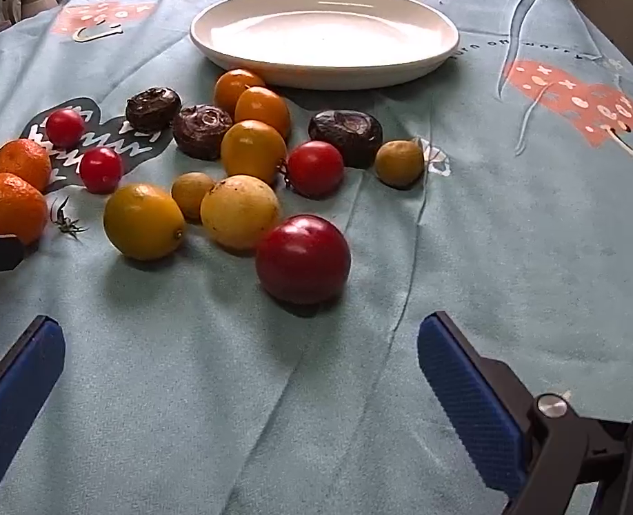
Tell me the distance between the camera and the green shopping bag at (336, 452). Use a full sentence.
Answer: I'd need a view that shows the green shopping bag, and this one doesn't.
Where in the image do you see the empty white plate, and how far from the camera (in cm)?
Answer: (318, 77), 28.3 cm
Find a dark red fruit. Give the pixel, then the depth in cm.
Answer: (303, 258), 17.0 cm
